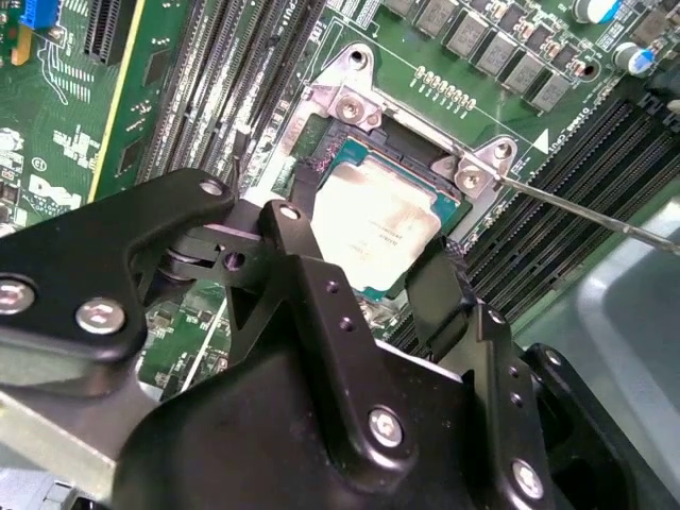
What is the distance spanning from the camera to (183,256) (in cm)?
10.4

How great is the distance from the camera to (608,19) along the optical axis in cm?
11.0

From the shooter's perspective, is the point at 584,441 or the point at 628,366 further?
the point at 628,366

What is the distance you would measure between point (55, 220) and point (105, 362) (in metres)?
0.031

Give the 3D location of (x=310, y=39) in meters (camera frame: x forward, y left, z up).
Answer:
(0.123, 0.008, 0.063)

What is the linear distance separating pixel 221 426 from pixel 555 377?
86 mm

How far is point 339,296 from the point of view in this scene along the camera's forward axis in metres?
0.082

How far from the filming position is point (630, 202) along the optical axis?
14.6cm

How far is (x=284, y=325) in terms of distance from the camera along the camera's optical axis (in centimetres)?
8.6

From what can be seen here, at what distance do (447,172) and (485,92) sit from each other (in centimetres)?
2.7

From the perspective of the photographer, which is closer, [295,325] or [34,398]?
[34,398]

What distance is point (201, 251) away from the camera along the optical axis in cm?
10.3

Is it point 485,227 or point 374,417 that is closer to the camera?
point 374,417

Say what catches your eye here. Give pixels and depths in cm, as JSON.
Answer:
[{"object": "cpu", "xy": [374, 218], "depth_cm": 14.6}]

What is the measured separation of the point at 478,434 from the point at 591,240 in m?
0.111

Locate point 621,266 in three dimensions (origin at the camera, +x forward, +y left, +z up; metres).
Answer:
(0.159, -0.107, -0.005)

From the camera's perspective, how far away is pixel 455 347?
0.112 metres

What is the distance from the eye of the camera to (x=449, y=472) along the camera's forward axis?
69 millimetres
